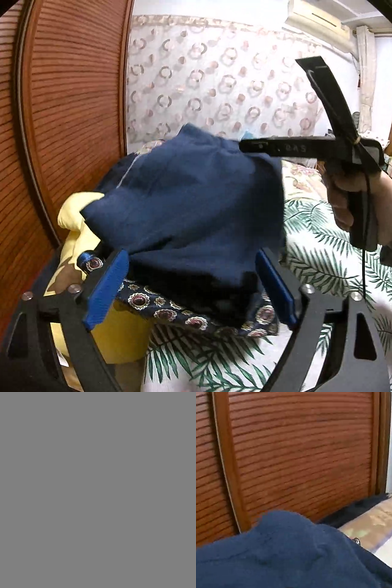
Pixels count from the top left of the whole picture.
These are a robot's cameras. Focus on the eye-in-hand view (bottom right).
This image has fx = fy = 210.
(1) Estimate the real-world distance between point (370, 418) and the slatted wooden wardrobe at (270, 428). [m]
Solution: 0.534 m
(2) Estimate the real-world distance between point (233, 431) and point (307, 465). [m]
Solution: 0.339 m
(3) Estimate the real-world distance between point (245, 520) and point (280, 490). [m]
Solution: 0.178 m
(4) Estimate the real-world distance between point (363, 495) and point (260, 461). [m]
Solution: 0.631 m
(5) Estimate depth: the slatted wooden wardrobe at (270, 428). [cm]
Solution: 74.5 cm
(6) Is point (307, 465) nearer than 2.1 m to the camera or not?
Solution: yes
